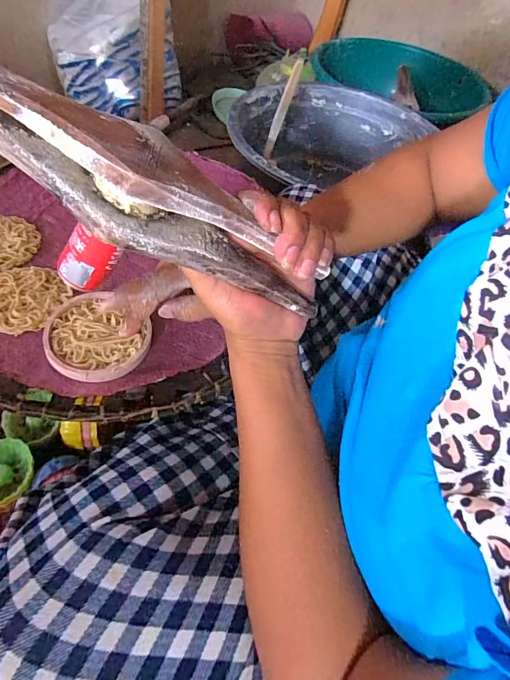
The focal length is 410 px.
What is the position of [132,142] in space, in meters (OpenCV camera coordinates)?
(-0.066, -0.109, 0.198)

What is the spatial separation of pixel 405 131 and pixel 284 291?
739 millimetres

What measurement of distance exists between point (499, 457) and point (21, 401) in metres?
0.30

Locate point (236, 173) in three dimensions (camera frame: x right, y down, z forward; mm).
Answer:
(-26, -230, 511)

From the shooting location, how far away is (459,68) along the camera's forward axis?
1.00 m

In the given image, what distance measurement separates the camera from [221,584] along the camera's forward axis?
296mm

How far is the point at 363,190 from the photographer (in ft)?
1.20

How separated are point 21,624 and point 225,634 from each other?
11.8cm

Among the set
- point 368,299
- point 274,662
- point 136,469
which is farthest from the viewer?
point 368,299

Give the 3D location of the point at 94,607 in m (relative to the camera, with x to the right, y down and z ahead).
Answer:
(-0.096, 0.147, 0.268)

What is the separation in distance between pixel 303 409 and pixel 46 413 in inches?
7.36

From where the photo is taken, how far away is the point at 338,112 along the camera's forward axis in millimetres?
837

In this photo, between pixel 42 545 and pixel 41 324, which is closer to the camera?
pixel 42 545

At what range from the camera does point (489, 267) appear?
0.821 feet

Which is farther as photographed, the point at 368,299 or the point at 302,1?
the point at 302,1

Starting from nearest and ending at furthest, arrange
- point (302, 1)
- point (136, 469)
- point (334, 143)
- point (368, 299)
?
point (136, 469)
point (368, 299)
point (334, 143)
point (302, 1)

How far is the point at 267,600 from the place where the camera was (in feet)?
0.89

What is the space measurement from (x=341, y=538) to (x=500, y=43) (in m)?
1.23

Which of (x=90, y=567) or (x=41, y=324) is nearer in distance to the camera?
(x=90, y=567)

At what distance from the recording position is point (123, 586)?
0.28 meters

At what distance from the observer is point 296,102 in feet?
2.74

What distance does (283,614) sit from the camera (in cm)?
26.8

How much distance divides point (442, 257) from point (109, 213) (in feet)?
0.73
